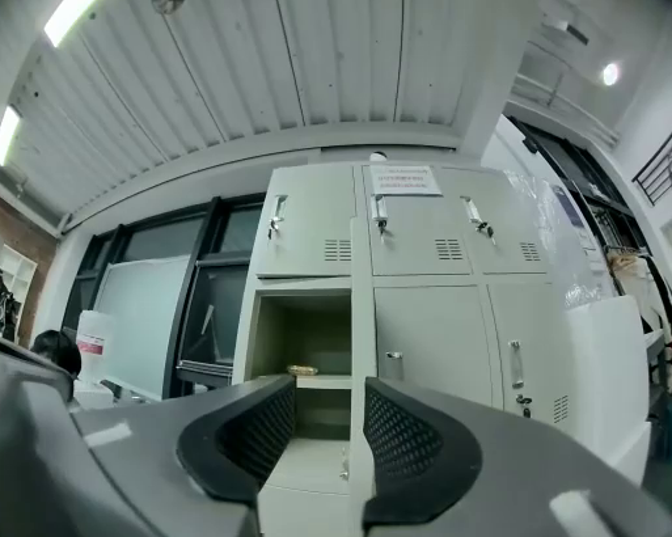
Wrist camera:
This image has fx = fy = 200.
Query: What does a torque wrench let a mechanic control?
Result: It lets a mechanic control how tightly a bolt or nut is turned.
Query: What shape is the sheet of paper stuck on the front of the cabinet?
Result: The sheet of paper is rectangular.
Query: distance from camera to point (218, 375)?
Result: 990 mm
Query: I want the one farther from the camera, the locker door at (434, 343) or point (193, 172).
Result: point (193, 172)
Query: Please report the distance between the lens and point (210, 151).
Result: 1494 mm
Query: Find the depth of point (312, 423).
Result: 648 mm
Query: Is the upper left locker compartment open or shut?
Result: Shut
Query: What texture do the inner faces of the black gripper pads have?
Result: They have a textured, mesh-like pattern of small repeating marks.
